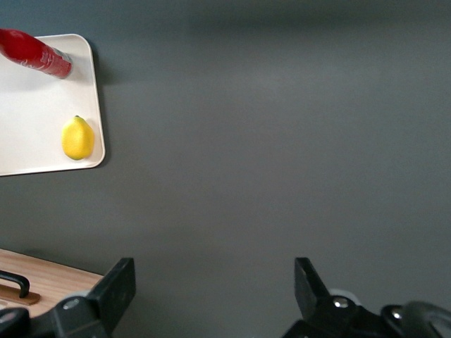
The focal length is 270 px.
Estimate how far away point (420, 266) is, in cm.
60.0
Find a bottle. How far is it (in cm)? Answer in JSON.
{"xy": [22, 48], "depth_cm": 39.9}
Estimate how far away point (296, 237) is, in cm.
58.7
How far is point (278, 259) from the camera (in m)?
0.59
